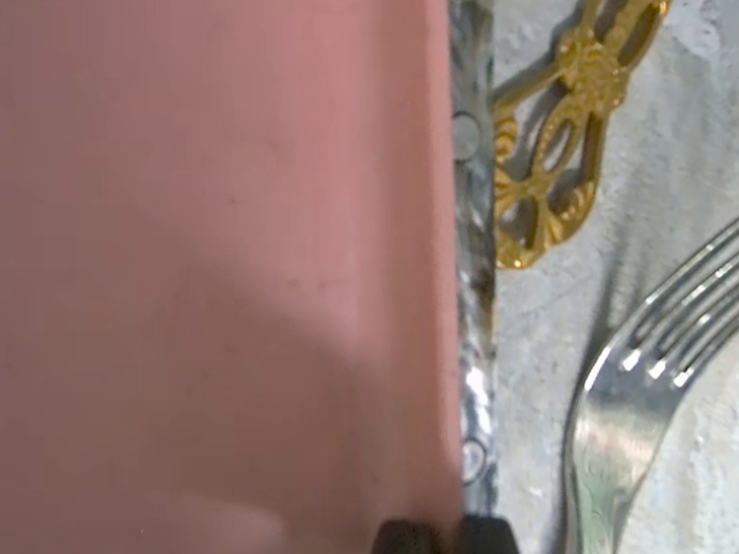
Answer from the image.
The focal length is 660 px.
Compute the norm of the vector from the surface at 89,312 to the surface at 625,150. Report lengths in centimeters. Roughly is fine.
Somewhere around 9 centimetres.

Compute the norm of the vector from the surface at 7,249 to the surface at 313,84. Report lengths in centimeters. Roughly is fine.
Somewhere around 4 centimetres.

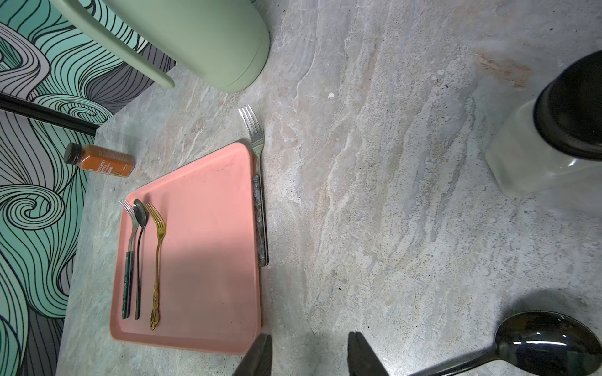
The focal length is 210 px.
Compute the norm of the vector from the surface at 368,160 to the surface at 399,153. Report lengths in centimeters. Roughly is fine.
Somewhere around 3 centimetres.

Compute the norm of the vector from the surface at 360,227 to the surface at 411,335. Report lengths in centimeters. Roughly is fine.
Somewhere around 10 centimetres.

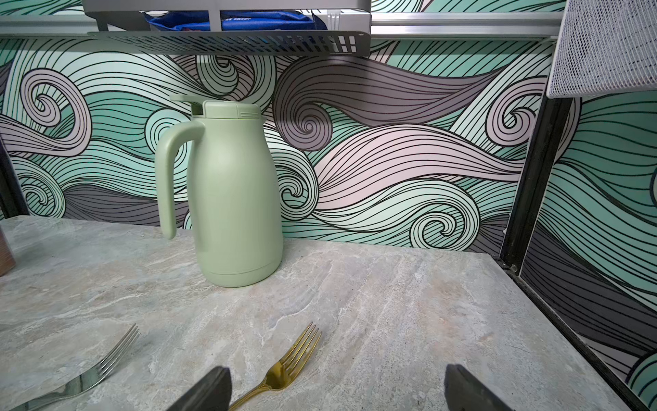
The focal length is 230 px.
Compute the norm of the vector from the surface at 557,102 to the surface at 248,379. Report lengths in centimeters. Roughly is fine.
Somewhere around 57 centimetres.

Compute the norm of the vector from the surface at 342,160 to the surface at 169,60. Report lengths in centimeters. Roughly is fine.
Somewhere around 38 centimetres.

